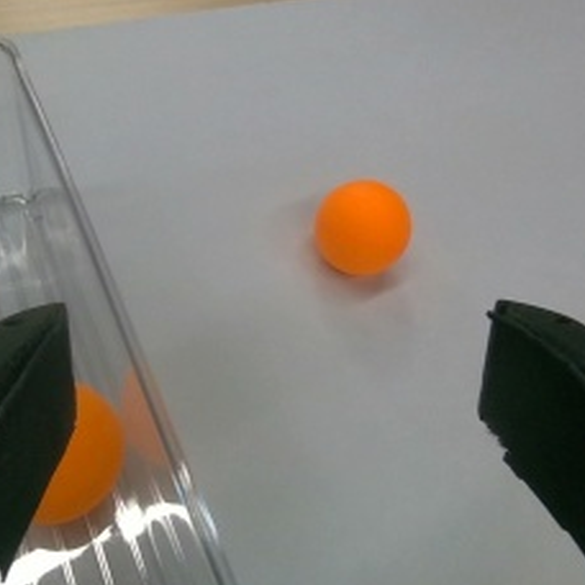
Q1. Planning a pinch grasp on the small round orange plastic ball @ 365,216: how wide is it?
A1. Maybe 4 centimetres.

